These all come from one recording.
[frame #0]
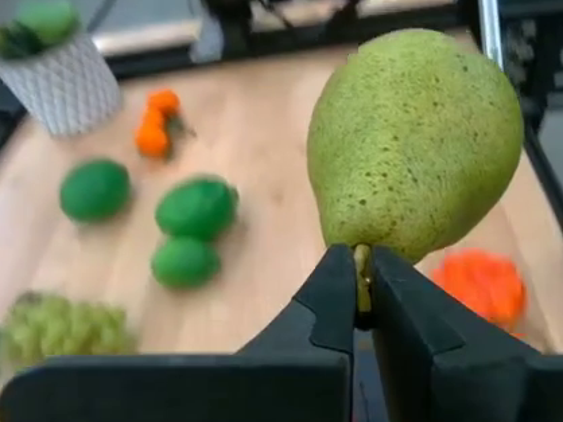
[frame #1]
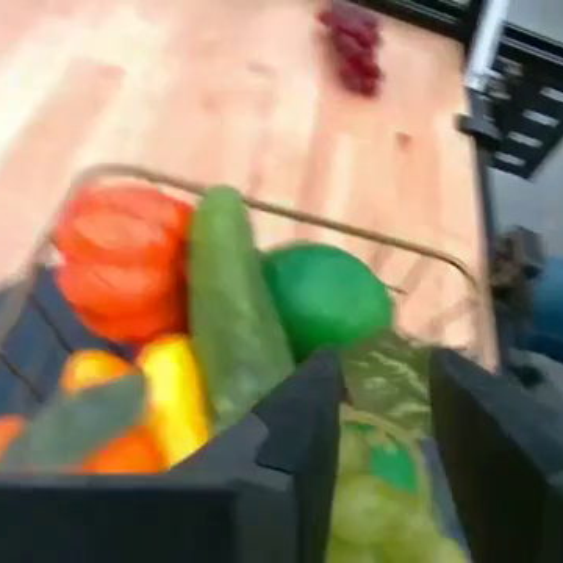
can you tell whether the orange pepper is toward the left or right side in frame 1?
left
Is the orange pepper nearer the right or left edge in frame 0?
right
